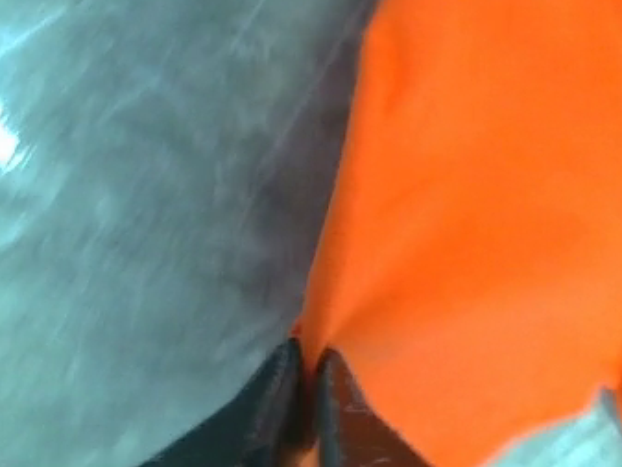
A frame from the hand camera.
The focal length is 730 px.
is the spot at pixel column 597, row 309 more distant from the lens than the spot at pixel column 397, row 187
Return a boolean.
=> true
is the spot at pixel column 586, row 360 more distant from the lens than the orange cloth at column 488, row 198
Return a boolean.
=> true
is the spot at pixel column 405, row 87 more distant from the lens than the spot at pixel column 562, row 211
Return a boolean.
=> false
The spot at pixel column 447, row 91 is how far from the camera? I need it in metres. Number only.
=> 0.199
Camera-to-spot at pixel column 403, row 30 range? I need it in metres. Number only.
=> 0.188
Estimate the real-world distance between the orange cloth at column 488, row 198 and the spot at pixel column 586, row 360. I need it in metres. Number only.
=> 0.080
Could you work out the distance between the spot at pixel column 447, row 91 and the spot at pixel column 403, row 30? I need it in metres. Number only.
=> 0.022
